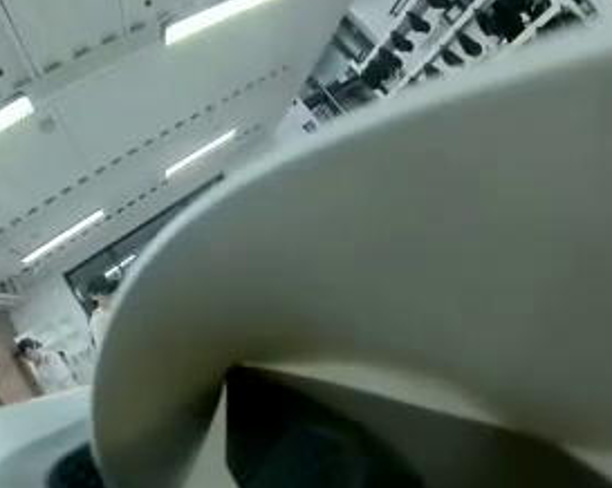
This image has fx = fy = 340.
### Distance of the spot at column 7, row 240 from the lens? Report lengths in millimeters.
2970 mm

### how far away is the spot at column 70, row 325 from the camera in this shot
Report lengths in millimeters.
3986 mm

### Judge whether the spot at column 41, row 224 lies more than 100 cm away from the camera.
yes

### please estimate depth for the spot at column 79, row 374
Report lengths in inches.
118.7 in

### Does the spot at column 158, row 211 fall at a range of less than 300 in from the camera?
yes

